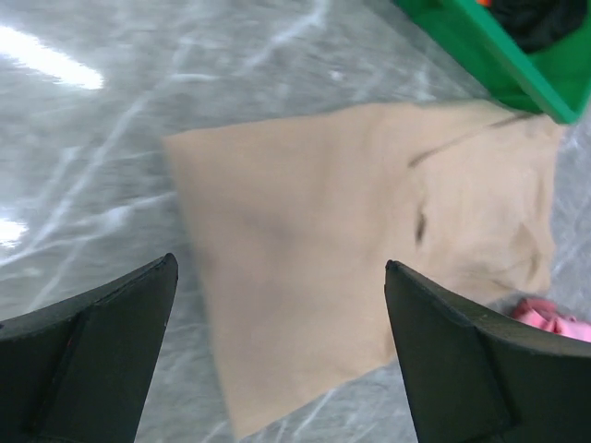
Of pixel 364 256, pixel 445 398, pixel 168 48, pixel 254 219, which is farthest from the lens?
pixel 364 256

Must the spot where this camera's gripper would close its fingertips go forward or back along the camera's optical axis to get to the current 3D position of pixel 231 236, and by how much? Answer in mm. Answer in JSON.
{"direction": "forward", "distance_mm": 115}

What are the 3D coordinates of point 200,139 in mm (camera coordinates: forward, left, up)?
(238, 62, 56)

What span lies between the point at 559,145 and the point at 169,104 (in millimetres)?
451

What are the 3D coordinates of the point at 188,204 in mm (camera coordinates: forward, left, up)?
(245, 71, 13)

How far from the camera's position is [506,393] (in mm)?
64

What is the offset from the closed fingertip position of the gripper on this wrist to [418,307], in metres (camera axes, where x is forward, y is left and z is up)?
(-0.040, -0.044, -0.008)

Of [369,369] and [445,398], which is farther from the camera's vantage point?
[369,369]

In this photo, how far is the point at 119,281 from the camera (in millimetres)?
113

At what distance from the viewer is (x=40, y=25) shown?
0.187 meters

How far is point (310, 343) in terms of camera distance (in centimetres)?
32.4

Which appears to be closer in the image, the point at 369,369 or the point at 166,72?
the point at 166,72

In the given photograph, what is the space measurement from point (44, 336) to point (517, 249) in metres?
0.472

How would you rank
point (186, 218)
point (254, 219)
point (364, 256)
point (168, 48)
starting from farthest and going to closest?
point (364, 256)
point (254, 219)
point (186, 218)
point (168, 48)

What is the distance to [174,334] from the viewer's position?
0.263 metres

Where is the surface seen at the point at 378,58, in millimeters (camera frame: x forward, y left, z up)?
(286, -67, 132)

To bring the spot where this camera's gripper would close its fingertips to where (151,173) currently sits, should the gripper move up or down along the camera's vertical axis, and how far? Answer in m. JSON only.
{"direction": "up", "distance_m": 0.050}

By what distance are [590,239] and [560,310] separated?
11.4cm

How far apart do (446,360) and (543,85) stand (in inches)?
11.89

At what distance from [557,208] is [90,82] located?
1.745 ft

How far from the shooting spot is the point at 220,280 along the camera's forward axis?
0.883 feet

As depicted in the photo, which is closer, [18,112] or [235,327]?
[18,112]

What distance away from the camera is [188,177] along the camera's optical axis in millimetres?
241

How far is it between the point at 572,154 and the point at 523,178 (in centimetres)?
10.1

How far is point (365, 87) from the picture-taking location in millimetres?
287

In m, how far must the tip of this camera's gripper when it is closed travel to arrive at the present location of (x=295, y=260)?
0.147

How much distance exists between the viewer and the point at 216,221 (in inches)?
10.11
